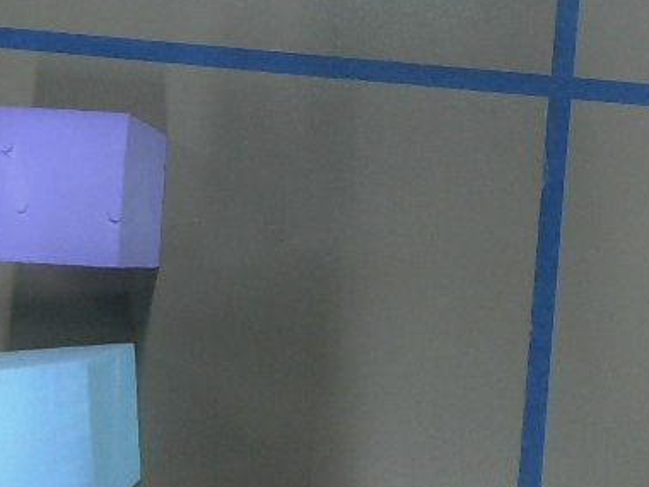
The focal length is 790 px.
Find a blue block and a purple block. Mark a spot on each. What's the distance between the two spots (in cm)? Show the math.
Blue block: pixel (31, 436), depth ≈ 28.6 cm
Purple block: pixel (60, 185), depth ≈ 30.8 cm
Difference across the image ≈ 9.1 cm
Depth difference = 30.8 − 28.6 = 2.2 cm
Straight-line distance = √(difference across the image² + depth difference²) = √(9.1² + 2.2²) = 9.4 cm
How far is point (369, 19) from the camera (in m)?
0.37
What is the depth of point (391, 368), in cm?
35.5
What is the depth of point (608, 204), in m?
0.36
